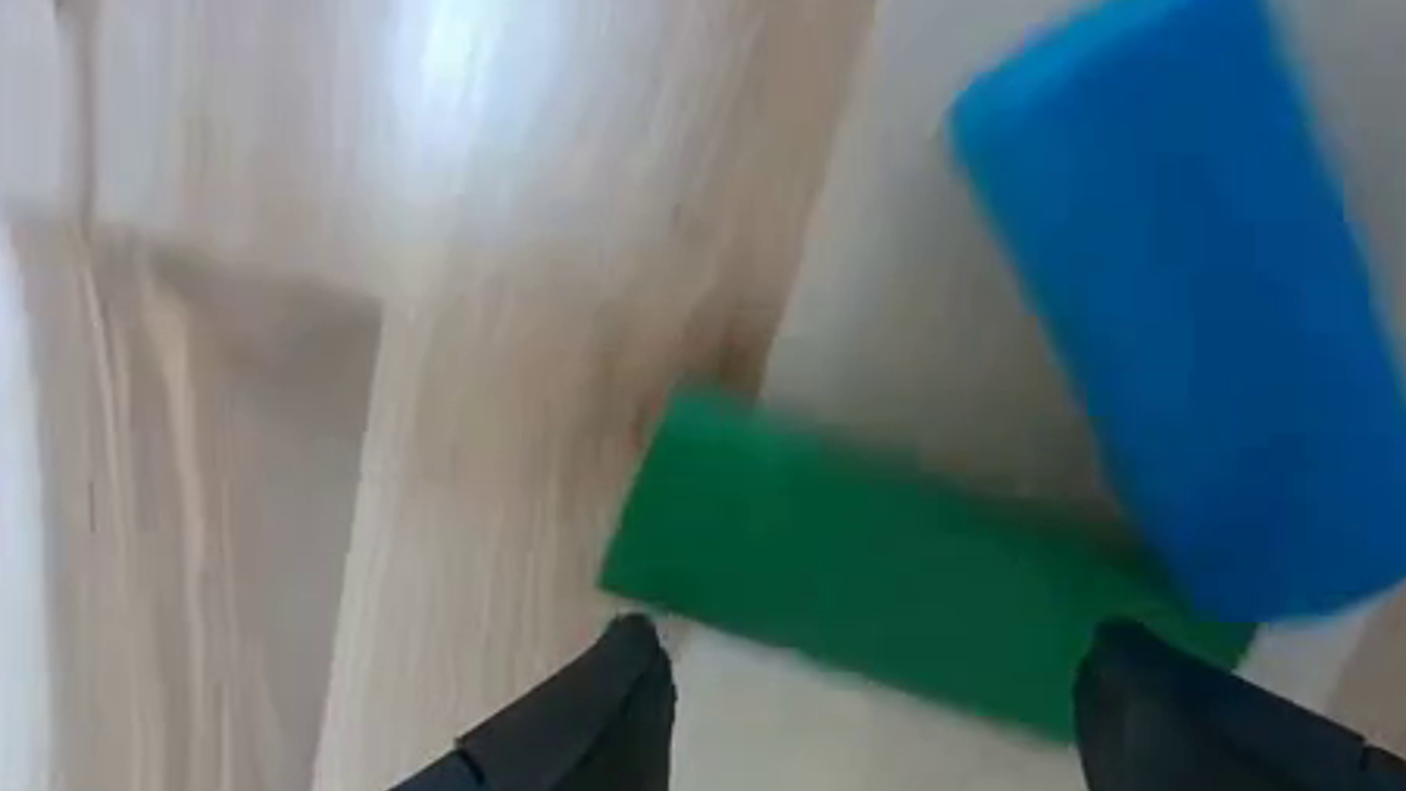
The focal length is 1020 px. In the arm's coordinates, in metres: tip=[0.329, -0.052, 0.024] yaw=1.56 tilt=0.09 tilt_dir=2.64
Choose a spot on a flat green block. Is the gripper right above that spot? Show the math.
Flat green block: at (860, 576)
Spot straight below the gripper: (858, 627)
Gap right in the picture ≈ 0.000 m
Gap up in the picture ≈ 0.007 m
Picture right, in the arm's axes = (cos(yaw), sin(yaw)) = (cos(1.56), sin(1.56)) = (0.011, 1.000)
Picture up, in the arm's axes = (-sin(yaw), cos(yaw)) = (-1.000, 0.011)
Move = gap right · picture right + gap up · picture up = 0.000 · (0.011, 1.000) + 0.007 · (-1.000, 0.011) = (-0.007, 0.000) m
New position = tip + move = (0.329, -0.052) + (-0.007, 0.000) = (0.322, -0.052) m
Length of the move = √((-0.007)² + 0.000²) = 0.007 m
Lined up (within 0.02 m)? 0.007 < 0.02, so yes
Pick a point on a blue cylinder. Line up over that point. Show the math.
Blue cylinder: at (1201, 279)
Spot straight below the gripper: (858, 627)
Gap right in the picture ≈ 0.030 m
Gap up in the picture ≈ 0.041 m
Picture right, in the arm's axes = (cos(yaw), sin(yaw)) = (cos(1.56), sin(1.56)) = (0.011, 1.000)
Picture up, in the arm's axes = (-sin(yaw), cos(yaw)) = (-1.000, 0.011)
Move = gap right · picture right + gap up · picture up = 0.030 · (0.011, 1.000) + 0.041 · (-1.000, 0.011) = (-0.041, 0.030) m
New position = tip + move = (0.329, -0.052) + (-0.041, 0.030) = (0.288, -0.022) m
Length of the move = √((-0.041)² + 0.030²) = 0.051 m
Lined up to begin with (within 0.02 m)? 0.051 ≥ 0.02, so no
